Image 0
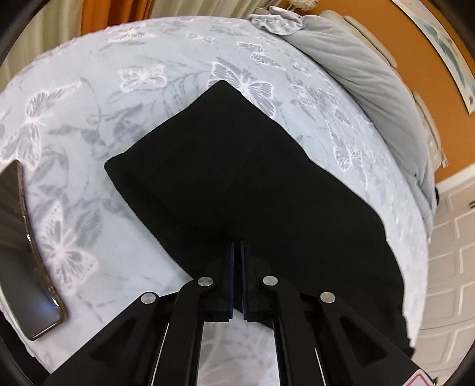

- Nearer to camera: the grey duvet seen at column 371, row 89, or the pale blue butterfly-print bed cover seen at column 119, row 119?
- The pale blue butterfly-print bed cover.
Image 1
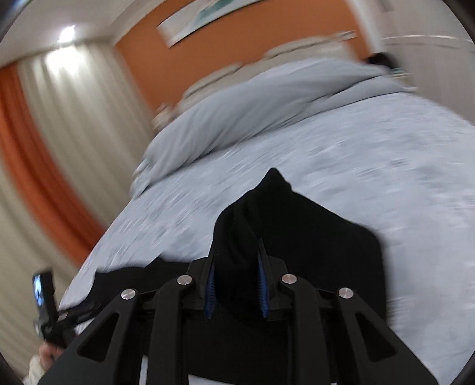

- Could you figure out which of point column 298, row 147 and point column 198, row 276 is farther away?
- Point column 298, row 147.
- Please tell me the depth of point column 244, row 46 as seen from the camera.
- 1456 millimeters.
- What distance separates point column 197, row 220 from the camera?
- 513 millimeters.
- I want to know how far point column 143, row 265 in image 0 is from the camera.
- 123 millimeters.
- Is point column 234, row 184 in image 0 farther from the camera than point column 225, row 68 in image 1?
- No.
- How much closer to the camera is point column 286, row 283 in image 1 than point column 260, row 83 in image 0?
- 206 millimeters.
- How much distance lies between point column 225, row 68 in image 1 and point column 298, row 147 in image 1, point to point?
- 1467 millimeters.
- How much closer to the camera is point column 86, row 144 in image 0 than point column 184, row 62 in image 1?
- 1548 millimeters.
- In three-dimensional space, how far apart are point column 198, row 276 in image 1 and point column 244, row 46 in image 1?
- 2024 millimeters.
